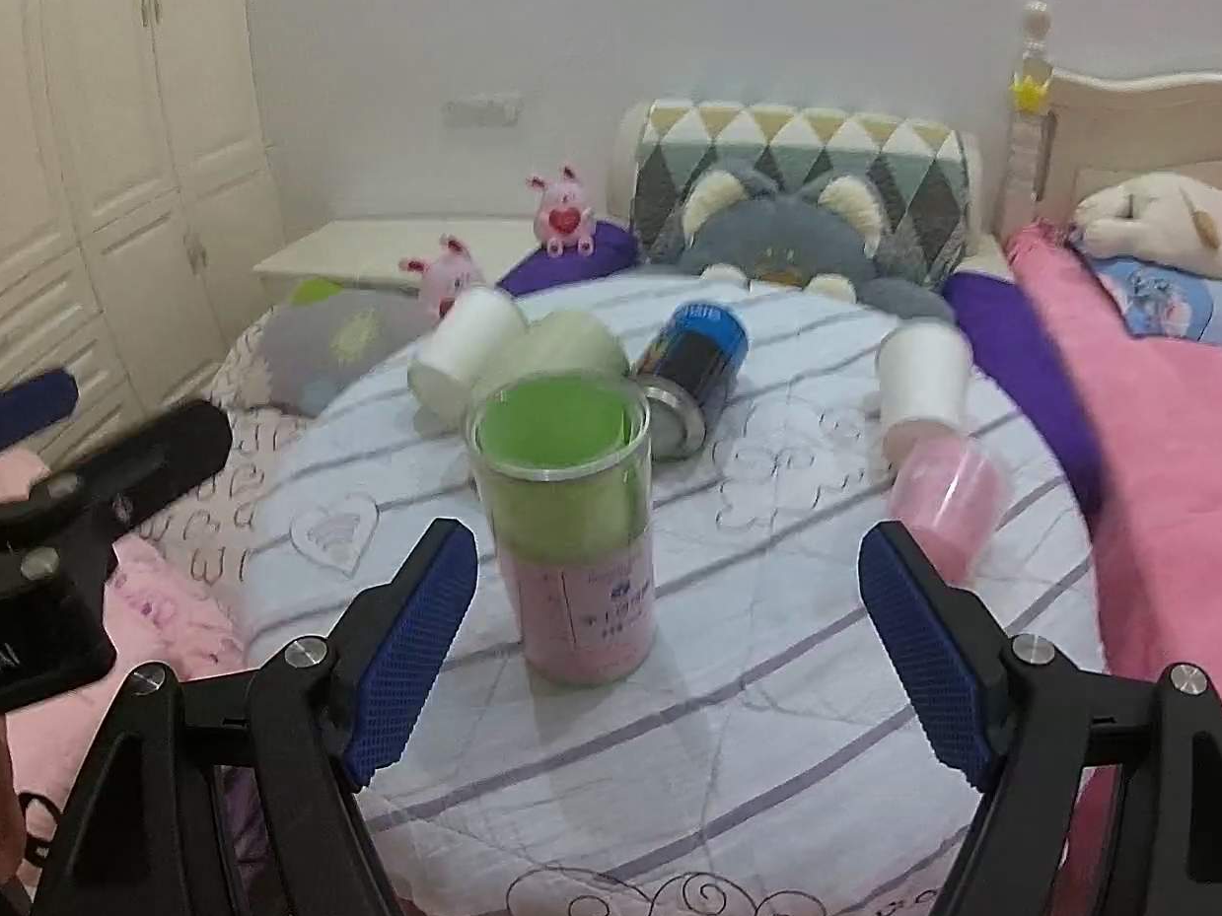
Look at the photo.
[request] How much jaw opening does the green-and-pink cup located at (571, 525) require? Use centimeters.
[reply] 5.9
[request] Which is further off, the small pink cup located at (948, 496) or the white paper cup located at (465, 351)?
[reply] white paper cup
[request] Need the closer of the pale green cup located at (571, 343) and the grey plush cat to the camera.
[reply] pale green cup
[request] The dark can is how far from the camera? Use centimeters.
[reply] 37.4
